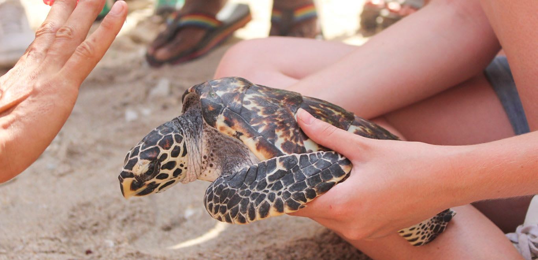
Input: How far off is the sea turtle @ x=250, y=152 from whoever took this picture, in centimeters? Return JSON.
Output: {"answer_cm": 75.5}
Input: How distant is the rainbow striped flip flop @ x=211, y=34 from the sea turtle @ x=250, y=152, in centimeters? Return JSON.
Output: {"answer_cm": 88.0}
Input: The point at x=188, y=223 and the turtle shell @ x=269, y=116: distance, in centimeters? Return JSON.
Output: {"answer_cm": 31.7}
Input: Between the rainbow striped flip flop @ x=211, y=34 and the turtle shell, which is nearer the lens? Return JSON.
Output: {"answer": "turtle shell"}
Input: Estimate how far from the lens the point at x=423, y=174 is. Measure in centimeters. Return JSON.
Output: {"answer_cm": 67.7}
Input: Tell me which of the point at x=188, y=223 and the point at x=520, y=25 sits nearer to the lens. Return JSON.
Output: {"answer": "point at x=520, y=25"}
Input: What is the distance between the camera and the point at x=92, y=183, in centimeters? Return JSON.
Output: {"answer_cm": 107.5}
